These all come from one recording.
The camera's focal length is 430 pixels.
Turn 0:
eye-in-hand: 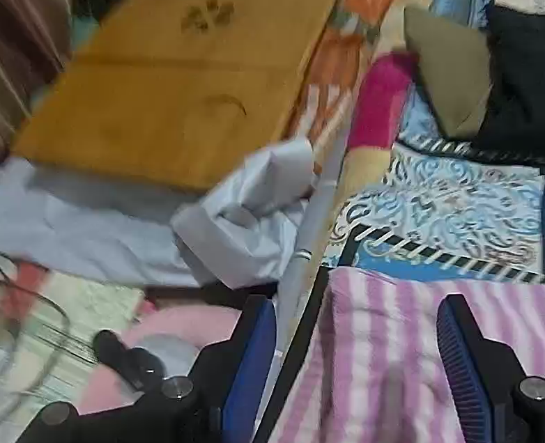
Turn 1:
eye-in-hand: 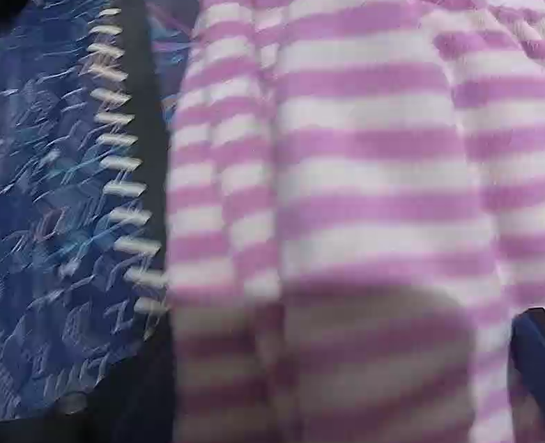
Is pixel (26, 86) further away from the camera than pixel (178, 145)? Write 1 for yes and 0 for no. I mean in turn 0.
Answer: 1
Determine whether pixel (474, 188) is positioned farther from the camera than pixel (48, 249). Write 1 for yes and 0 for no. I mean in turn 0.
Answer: 0
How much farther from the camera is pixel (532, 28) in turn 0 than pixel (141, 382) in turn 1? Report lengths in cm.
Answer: 24 cm
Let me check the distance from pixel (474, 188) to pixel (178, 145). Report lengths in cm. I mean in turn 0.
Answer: 28 cm
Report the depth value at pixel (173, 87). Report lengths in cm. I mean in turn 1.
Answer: 14 cm
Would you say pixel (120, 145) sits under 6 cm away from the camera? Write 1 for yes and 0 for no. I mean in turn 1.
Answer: 0
